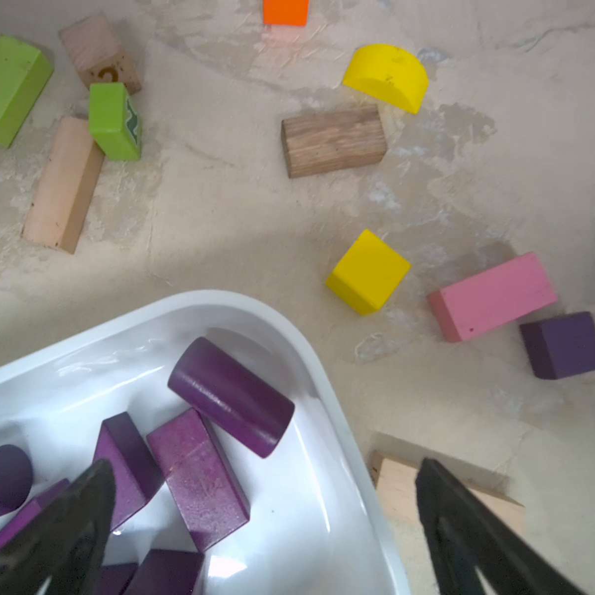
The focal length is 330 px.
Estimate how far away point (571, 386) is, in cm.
19.6
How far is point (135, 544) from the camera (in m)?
0.181
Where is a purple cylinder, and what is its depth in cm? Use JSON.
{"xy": [230, 396], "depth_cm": 16.6}
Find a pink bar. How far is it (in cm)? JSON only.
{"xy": [492, 295], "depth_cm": 18.9}
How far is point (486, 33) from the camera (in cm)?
23.4
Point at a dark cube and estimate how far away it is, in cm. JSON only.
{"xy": [563, 346], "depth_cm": 18.5}
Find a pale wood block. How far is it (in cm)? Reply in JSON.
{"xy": [395, 487], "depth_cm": 17.3}
